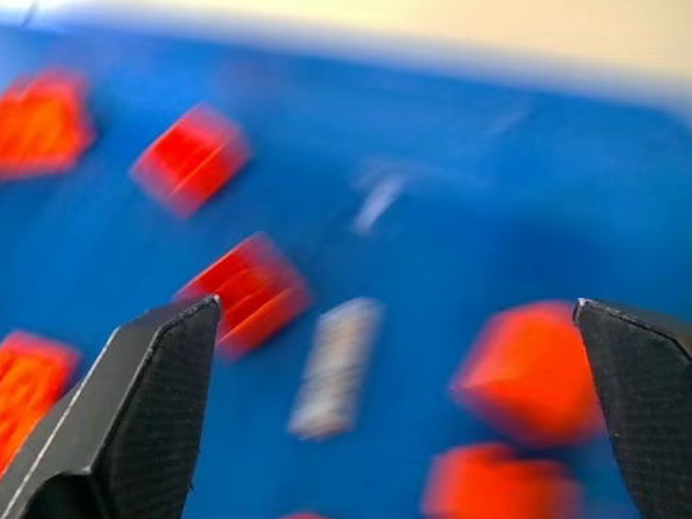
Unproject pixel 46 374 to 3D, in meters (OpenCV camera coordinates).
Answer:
(-0.112, 0.043, 0.199)

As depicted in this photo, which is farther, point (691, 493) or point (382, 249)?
point (382, 249)

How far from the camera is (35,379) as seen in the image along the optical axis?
19.8cm

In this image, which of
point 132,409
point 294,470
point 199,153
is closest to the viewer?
point 132,409

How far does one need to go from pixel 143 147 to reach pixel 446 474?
193 millimetres

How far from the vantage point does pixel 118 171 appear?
0.818 feet

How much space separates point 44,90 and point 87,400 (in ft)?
0.858

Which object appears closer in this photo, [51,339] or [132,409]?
[132,409]

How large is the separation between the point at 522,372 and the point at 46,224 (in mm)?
209

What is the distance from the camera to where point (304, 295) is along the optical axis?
205 millimetres

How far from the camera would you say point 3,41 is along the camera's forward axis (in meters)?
0.265

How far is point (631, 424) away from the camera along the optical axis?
8.7cm

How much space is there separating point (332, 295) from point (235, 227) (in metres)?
0.053

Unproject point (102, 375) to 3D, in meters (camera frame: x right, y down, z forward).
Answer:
(-0.030, 0.015, 0.067)

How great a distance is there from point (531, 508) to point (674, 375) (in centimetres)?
9.0

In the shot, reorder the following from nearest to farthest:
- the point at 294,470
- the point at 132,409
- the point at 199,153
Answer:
the point at 132,409, the point at 294,470, the point at 199,153

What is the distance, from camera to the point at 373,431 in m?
0.177

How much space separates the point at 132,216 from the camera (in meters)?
0.237

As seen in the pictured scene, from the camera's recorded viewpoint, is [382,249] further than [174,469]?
Yes

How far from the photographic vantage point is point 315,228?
218 millimetres

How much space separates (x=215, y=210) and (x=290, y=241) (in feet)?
0.126

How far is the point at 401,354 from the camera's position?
0.616 feet

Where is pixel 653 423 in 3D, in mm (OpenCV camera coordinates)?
(44, 24, 81)
